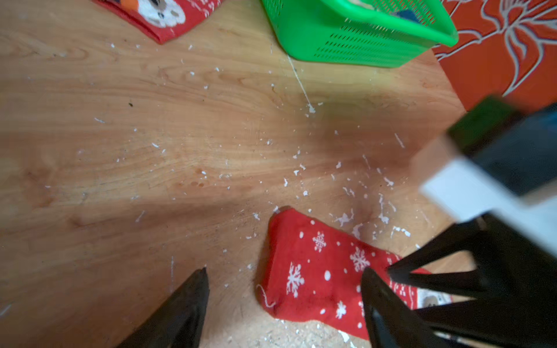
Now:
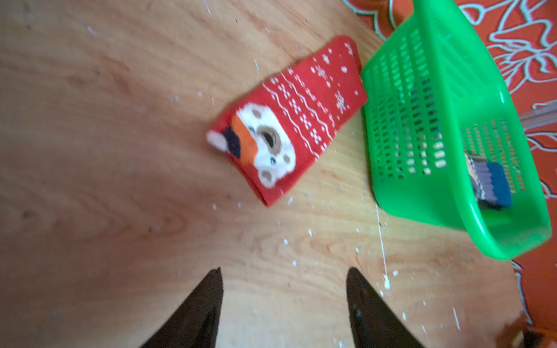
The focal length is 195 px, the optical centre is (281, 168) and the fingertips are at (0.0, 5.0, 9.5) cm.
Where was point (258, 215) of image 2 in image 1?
[158, 54]
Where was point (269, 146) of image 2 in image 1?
[154, 4]
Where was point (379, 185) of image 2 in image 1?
[280, 32]
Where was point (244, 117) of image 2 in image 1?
out of view
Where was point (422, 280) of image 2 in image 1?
[353, 111]
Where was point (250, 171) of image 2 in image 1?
[134, 14]
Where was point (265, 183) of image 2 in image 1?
[153, 24]
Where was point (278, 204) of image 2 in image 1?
[178, 48]
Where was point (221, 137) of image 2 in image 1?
out of view
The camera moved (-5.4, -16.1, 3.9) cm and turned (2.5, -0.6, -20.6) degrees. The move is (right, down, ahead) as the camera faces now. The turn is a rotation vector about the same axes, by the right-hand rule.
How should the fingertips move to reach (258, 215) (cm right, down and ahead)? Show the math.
Same point in image 1: (158, 54)
Lens distortion: small
Corrected for the turn = (158, 54) rotated by (-2.5, 0.6, 20.6) degrees = (209, 32)
Disparity in y = 32 − 215 = -183 px
Pixels from centre = 32 − 168 = -136 px
Depth = (focal length × move down − pixels from centre × move ahead) ÷ disparity = (195 × (-16.1) − (-136) × 3.9) ÷ (-183) = (-3139.5 − (-530.4)) ÷ (-183) = -2609.1 ÷ (-183) = 14.3 cm
Right of the camera ≈ -1.7 cm
Down from the camera ≈ 3.2 cm
From the fingertips = (right, down, depth) − fingertips = (-1.7, 3.2, 14.3) − (0.0, 5.0, 9.5) = (-1.7, -1.8, 4.8) cm
Between the fingers? no
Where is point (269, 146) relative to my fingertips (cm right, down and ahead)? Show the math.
Same point in image 1: (154, 4)
Lens distortion: small
Corrected for the turn = (154, 4) rotated by (-2.5, 0.6, 20.6) degrees = (223, -13)
Disparity in y = -13 − 146 = -159 px
Pixels from centre = -13 − 168 = -181 px
Depth = (focal length × move down − pixels from centre × move ahead) ÷ disparity = (195 × (-16.1) − (-181) × 3.9) ÷ (-159) = (-3139.5 − (-705.9)) ÷ (-159) = -2433.6 ÷ (-159) = 15.3 cm
Right of the camera = (x − centre x) × depth ÷ focal length = (269 − 281) × 15.3 ÷ 195 = -0.9 cm
Down from the camera = (y − centre y) × depth ÷ focal length = (146 − 168) × 15.3 ÷ 195 = -1.7 cm
From the fingertips = (right, down, depth) − fingertips = (-0.9, -1.7, 15.3) − (0.0, 5.0, 9.5) = (-0.9, -6.7, 5.8) cm
Between the fingers? no
